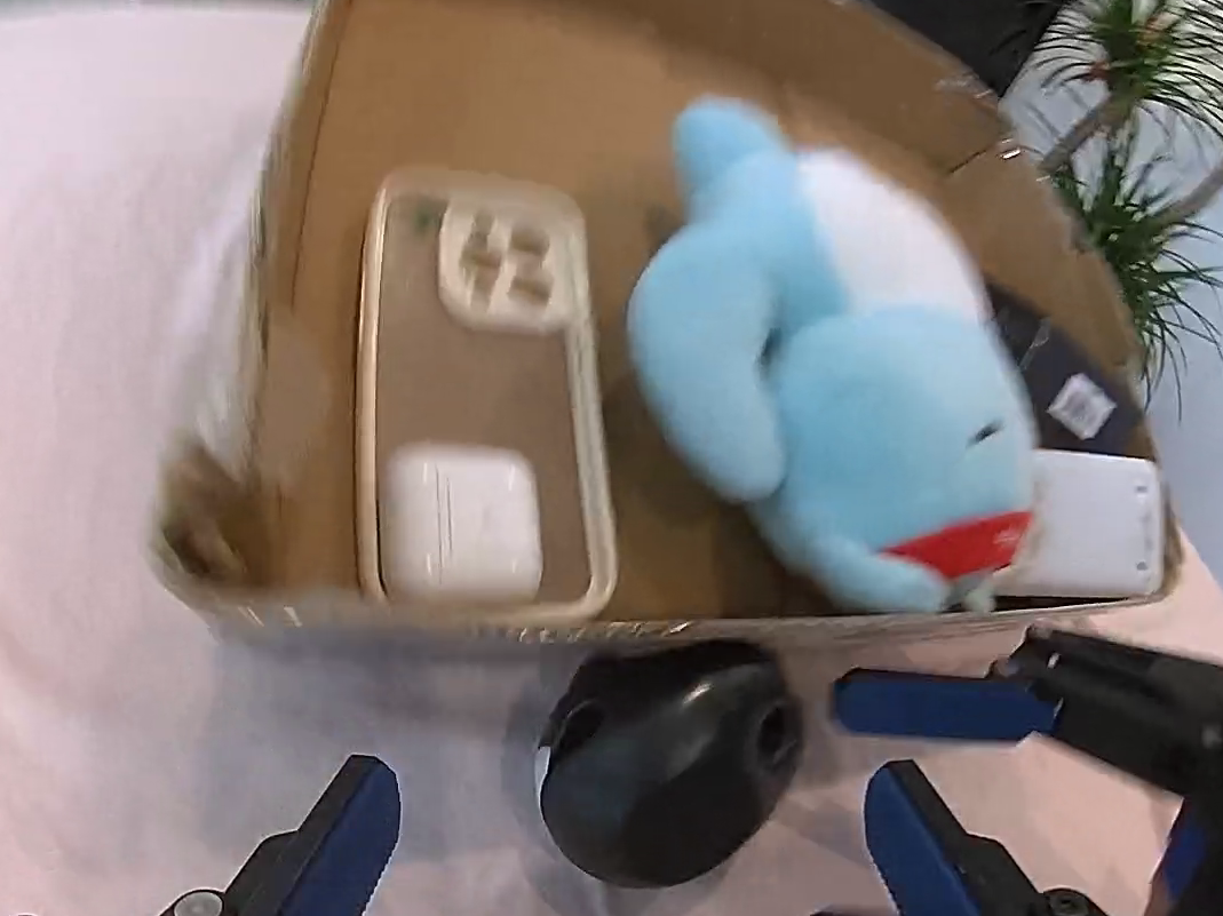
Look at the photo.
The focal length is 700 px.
true width of the white earbud case at (461, 518):
4.1 centimetres
the white earbud case at (461, 518) ↔ the blue plush toy at (839, 375) distance:
11.0 centimetres
real distance the white box at (1089, 524) to the open cardboard box at (449, 90):
32.1 centimetres
lens-to-blue plush toy distance:
18.5 centimetres
3D dist the beige phone case at (476, 375) to the black ball at (665, 778):
13.1 centimetres
the black ball camera distance:
13.6 centimetres
the beige phone case at (476, 375) z distance from camera:
20.2 centimetres
